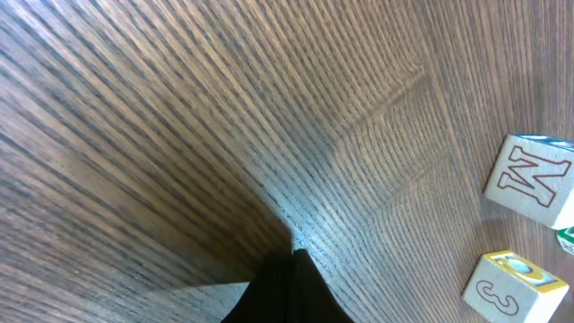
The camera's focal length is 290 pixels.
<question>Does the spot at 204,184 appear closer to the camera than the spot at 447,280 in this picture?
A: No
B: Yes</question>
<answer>B</answer>
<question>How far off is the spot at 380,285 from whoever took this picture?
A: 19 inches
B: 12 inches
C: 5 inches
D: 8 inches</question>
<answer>C</answer>
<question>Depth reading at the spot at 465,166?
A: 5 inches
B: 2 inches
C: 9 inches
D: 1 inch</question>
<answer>A</answer>
